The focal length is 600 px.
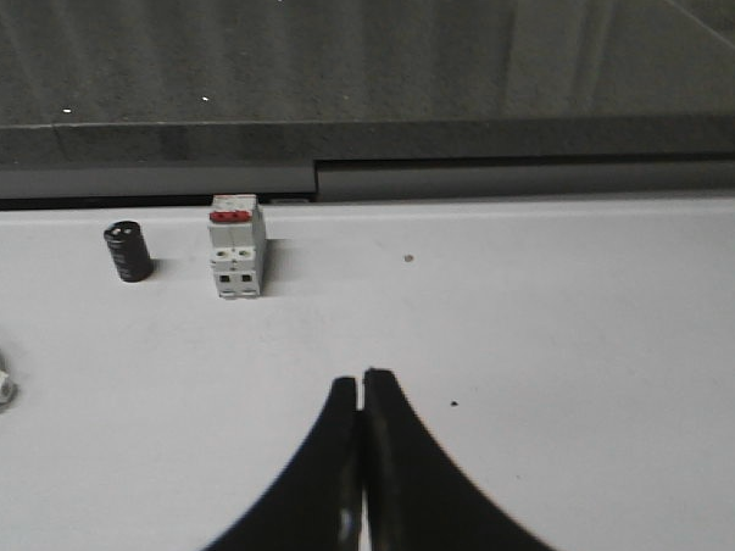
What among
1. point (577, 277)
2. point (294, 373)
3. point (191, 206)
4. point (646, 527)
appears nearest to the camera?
point (646, 527)

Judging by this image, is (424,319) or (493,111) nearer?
(424,319)

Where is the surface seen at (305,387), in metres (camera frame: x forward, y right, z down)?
(0.438, -0.045, 0.081)

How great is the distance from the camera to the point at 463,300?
506 mm

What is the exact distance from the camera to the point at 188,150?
548 mm

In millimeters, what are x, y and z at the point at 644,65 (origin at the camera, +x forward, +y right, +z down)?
(624, 286, -217)

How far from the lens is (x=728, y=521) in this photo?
14.32 inches

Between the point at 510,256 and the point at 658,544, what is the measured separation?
0.262 metres

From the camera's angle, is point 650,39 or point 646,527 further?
point 650,39

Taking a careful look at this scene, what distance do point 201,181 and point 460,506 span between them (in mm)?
560

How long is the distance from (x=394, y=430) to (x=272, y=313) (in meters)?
0.411

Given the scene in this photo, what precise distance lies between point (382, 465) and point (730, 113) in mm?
587

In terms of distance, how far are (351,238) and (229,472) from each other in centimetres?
25.4

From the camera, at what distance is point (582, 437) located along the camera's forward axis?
1.336 feet

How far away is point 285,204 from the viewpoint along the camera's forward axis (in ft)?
2.001

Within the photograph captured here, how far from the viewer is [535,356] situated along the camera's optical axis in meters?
0.460

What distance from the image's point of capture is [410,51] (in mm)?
656

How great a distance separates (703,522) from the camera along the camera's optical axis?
0.363 meters

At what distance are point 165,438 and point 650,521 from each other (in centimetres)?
30.7

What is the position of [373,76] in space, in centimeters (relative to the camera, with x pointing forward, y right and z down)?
(61.0, 0.6, -20.4)

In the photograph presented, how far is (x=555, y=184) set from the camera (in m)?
0.613

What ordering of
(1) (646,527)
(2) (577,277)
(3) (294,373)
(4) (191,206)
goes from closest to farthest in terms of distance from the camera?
1. (1) (646,527)
2. (3) (294,373)
3. (2) (577,277)
4. (4) (191,206)
